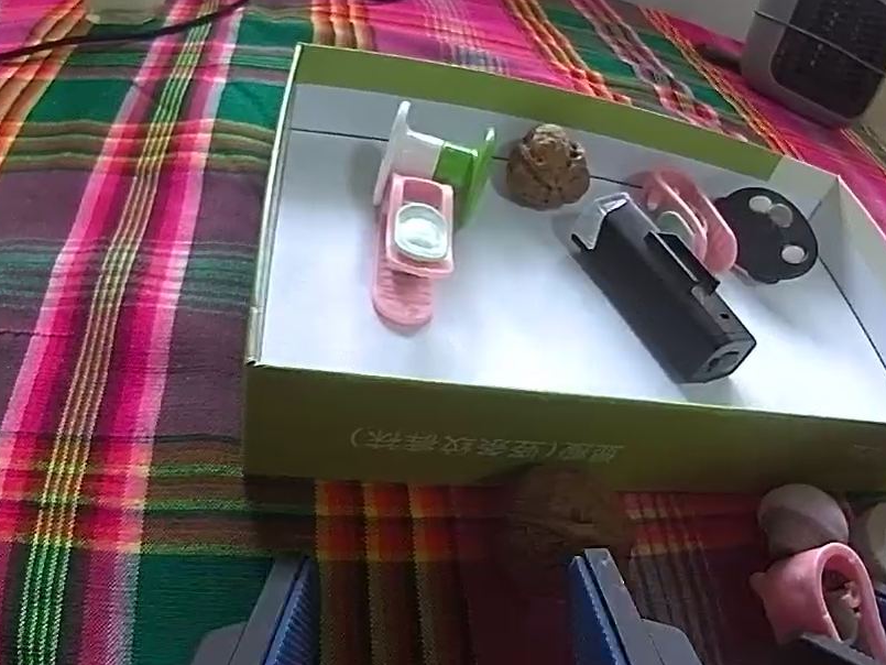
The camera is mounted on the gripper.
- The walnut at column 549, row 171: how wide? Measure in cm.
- 2.7 centimeters
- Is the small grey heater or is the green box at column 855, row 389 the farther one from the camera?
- the small grey heater
